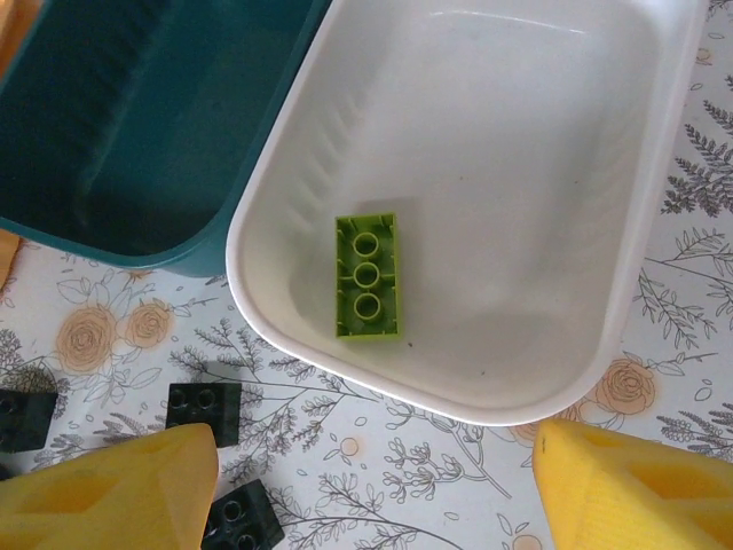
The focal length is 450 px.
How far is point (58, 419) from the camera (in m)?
0.257
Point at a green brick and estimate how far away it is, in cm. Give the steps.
Location: (368, 277)
Edges: (367, 216), (369, 338)
Size in pixels = √((369 - 367)² + (338 - 216)²) = 122 px
Actual size ≈ 6.3 cm
Depth = focal length × actual size / size in pixels = 450 × 6.3 / 122 = 23.2 cm
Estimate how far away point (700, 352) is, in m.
0.213
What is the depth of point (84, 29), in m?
0.270
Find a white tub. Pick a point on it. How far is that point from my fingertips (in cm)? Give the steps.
Where the fingertips would meet: pixel (375, 445), depth ≈ 9.3 cm
White tub: pixel (507, 125), depth ≈ 25.6 cm
Ahead = object depth - fingertip depth = 25.6 - 9.3 = 16.3 cm
Right of the fingertips ≈ 7.8 cm
Down from the fingertips ≈ -12.1 cm
Total distance = √(ahead² + right² + down²) = √(16.3² + 7.8² + (-12.1)²) = 21.7 cm
